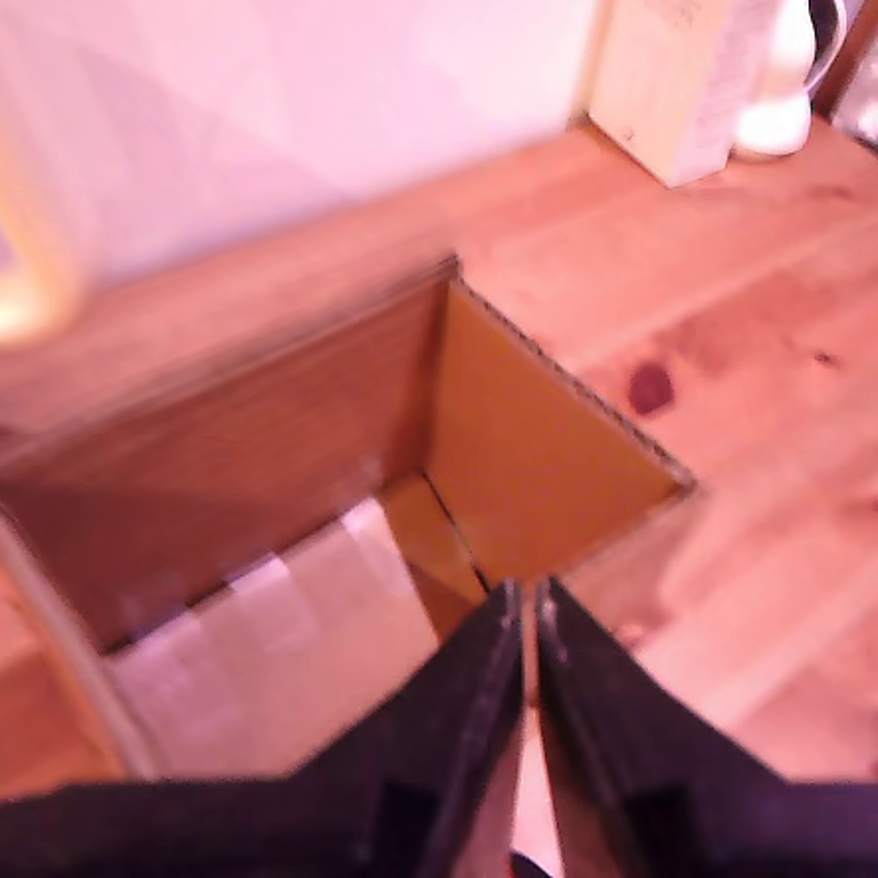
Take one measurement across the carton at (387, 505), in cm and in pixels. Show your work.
Physical span ≈ 15.2 cm
Endpoints: (55, 651), (609, 408)
Span in the image = √((609 − 55)² + (651 − 408)²) = 605 px
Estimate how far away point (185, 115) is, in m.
0.453
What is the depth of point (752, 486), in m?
0.454
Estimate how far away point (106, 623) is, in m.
0.317
